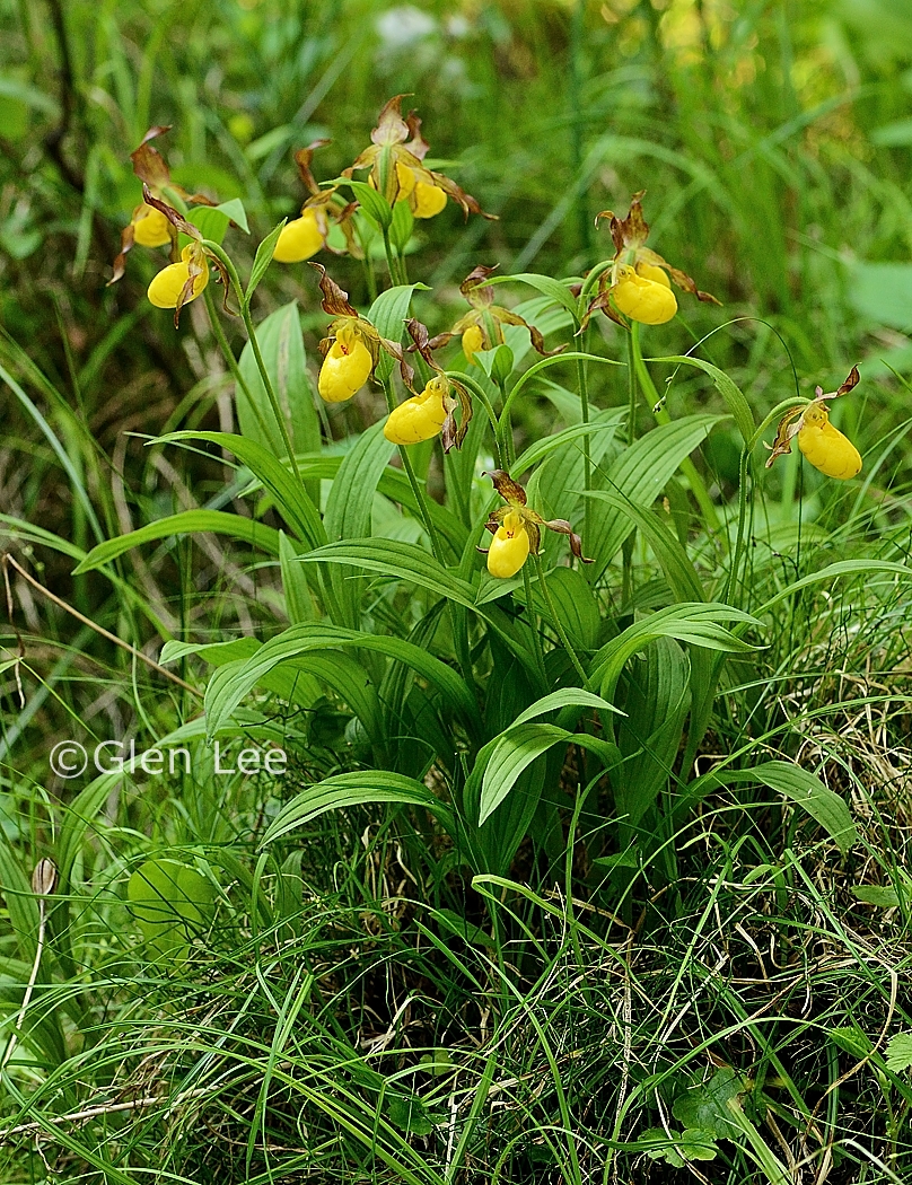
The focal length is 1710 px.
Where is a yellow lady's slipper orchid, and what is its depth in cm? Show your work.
Position in the image: (639, 275)
Endpoints: (630, 199), (652, 324)
Apparent size = sqrt((652 - 630)^2 + (324 - 199)^2) = 127 px
Real size ≈ 5.3 cm
Distance from the camera = focal length * real size / apparent size = 1710 * 5.3 / 127 = 71.4 cm
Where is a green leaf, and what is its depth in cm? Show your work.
Position in the image: (185, 527)
Endpoints: (73, 570), (272, 527)
Apparent size = sqrt((272 - 73)^2 + (570 - 527)^2) = 204 px
Real size ≈ 9.6 cm
Distance from the camera = focal length * real size / apparent size = 1710 * 9.6 / 204 = 80.5 cm
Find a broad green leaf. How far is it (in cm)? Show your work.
Position in the image: (330, 648)
Endpoints: (209, 695), (450, 667)
Apparent size = sqrt((450 - 209)^2 + (695 - 667)^2) = 243 px
Real size ≈ 10.5 cm
Distance from the camera = focal length * real size / apparent size = 1710 * 10.5 / 243 = 73.9 cm
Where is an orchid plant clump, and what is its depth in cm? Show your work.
Position in the image: (454, 503)
Endpoints: (164, 131), (661, 848)
Apparent size = sqrt((661 - 164)^2 + (848 - 131)^2) = 872 px
Real size ≈ 39.3 cm
Distance from the camera = focal length * real size / apparent size = 1710 * 39.3 / 872 = 77.1 cm
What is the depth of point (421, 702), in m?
0.791
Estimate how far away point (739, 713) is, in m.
0.826
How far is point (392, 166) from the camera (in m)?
0.757
